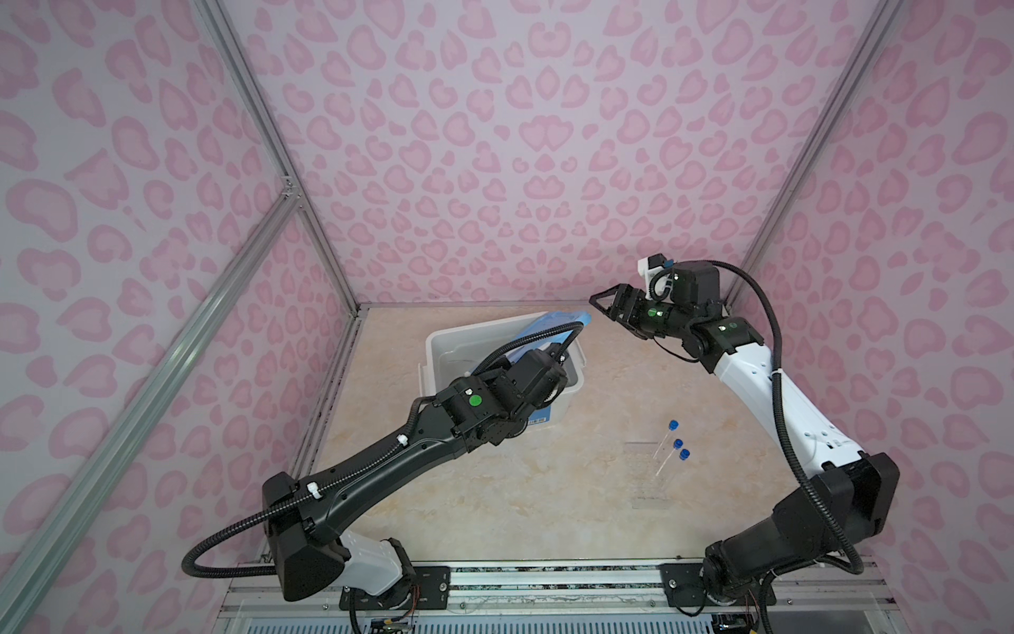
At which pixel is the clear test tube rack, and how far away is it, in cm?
(658, 494), 85.8 cm
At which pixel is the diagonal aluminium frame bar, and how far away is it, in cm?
(235, 274), 73.7 cm
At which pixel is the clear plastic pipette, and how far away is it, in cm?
(504, 454), 92.3 cm
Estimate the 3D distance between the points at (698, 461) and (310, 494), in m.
0.814
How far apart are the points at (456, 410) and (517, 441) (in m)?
0.498
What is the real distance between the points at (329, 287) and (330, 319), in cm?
9.3
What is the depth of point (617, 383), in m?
1.048
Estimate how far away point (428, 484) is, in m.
0.885
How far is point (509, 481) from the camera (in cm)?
88.5
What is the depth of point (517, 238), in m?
1.090
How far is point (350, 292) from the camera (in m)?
1.213
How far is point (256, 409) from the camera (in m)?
0.843
